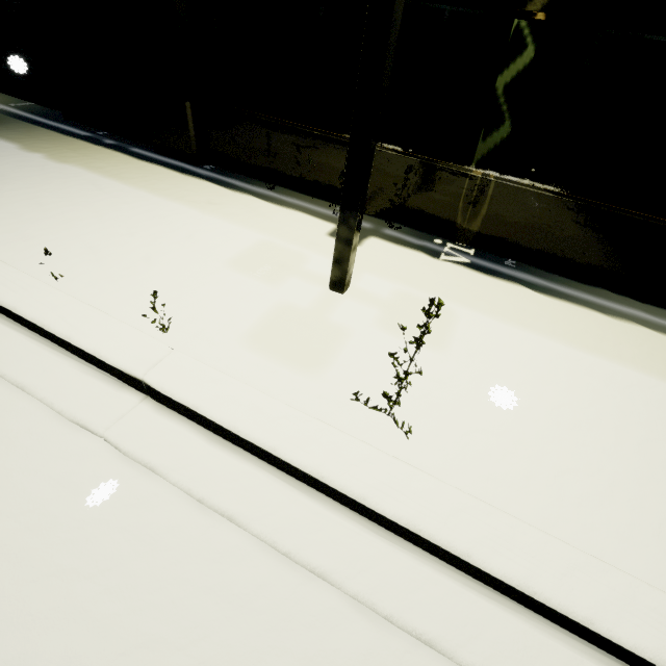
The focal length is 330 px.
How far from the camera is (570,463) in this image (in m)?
2.39

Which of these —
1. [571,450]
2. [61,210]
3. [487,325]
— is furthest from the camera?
[61,210]

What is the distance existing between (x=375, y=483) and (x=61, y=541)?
6.08ft

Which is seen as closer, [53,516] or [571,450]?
[53,516]

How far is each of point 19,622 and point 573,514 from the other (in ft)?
10.3

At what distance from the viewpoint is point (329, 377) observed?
2.69 m

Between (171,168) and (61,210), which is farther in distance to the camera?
(171,168)

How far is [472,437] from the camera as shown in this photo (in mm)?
2451

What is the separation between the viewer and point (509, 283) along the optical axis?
4.14 metres

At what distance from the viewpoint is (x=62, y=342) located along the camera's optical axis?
275 cm

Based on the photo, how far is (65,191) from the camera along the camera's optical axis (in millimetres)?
4469

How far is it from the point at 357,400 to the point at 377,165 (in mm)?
3722

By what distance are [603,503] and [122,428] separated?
3.32m

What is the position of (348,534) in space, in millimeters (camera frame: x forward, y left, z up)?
(2055, -93, -1242)

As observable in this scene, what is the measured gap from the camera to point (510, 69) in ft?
11.8

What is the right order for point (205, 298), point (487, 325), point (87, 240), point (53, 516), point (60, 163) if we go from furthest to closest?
point (60, 163), point (87, 240), point (487, 325), point (205, 298), point (53, 516)

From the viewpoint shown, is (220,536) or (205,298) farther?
(205,298)

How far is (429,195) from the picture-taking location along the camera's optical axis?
4.59 m

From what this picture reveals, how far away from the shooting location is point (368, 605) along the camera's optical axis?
72.4 inches

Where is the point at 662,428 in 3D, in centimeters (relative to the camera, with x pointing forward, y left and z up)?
(273, -270, -78)

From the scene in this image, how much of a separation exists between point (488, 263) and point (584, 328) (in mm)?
1366

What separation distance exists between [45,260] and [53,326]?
114cm

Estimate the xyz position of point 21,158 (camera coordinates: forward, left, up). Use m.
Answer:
(5.07, 4.74, 2.65)
